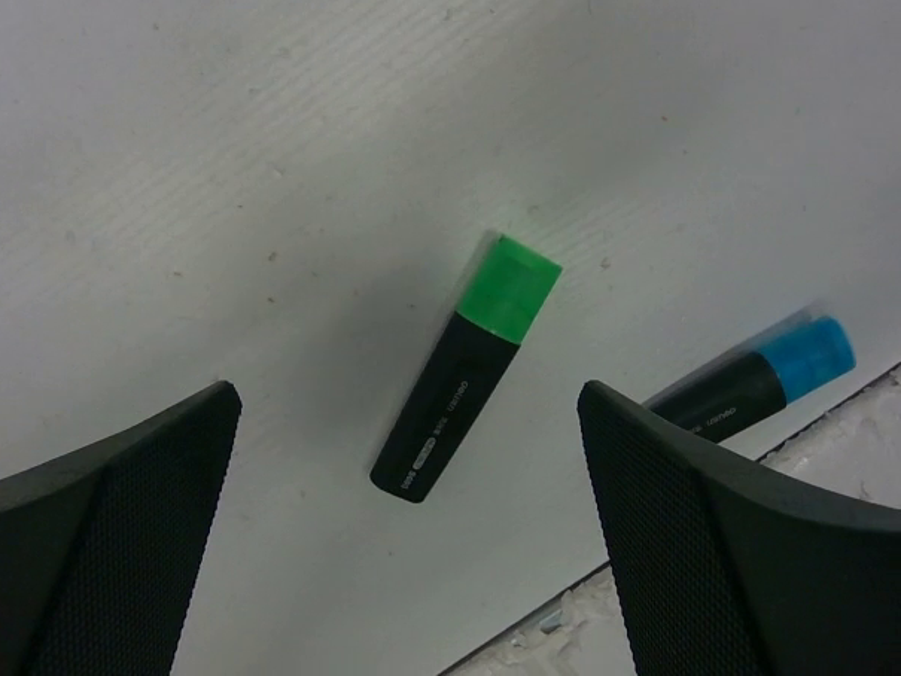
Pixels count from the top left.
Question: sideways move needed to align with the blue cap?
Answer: right: 15.7 centimetres

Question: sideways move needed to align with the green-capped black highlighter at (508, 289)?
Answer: right: 3.4 centimetres

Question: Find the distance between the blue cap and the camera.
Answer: about 22.4 centimetres

